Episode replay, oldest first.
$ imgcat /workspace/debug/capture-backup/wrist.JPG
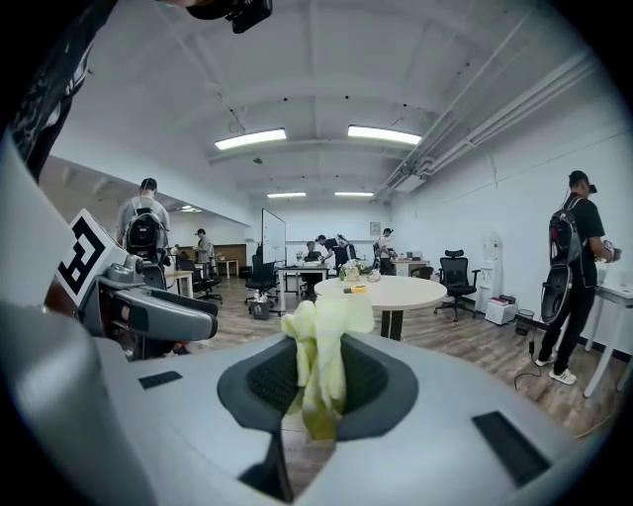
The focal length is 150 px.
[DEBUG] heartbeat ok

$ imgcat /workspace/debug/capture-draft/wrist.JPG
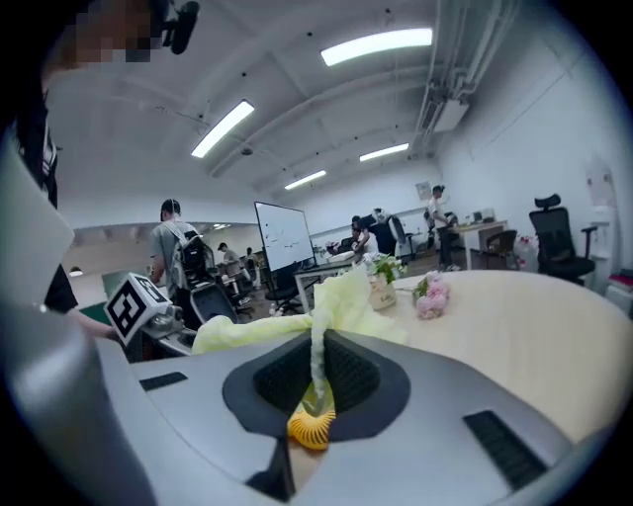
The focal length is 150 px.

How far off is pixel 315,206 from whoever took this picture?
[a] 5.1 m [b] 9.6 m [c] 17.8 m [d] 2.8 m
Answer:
[a] 5.1 m
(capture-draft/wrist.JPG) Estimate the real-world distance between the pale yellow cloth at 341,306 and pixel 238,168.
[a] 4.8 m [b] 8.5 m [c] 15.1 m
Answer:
[a] 4.8 m
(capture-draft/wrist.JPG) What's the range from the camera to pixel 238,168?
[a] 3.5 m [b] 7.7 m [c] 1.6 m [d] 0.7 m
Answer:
[a] 3.5 m
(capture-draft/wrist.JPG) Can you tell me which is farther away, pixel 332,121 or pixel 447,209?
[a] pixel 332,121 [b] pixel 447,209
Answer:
[b] pixel 447,209
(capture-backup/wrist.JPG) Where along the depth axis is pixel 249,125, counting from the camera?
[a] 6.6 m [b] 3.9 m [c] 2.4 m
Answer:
[c] 2.4 m
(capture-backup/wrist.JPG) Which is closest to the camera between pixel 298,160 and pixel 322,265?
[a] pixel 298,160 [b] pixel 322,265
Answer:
[b] pixel 322,265
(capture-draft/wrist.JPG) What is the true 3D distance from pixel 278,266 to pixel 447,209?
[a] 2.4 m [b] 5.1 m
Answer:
[b] 5.1 m
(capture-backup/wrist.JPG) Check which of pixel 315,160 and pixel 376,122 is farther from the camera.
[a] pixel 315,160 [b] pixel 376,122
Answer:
[a] pixel 315,160
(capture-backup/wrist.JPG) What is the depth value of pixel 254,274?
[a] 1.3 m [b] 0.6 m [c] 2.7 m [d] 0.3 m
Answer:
[c] 2.7 m
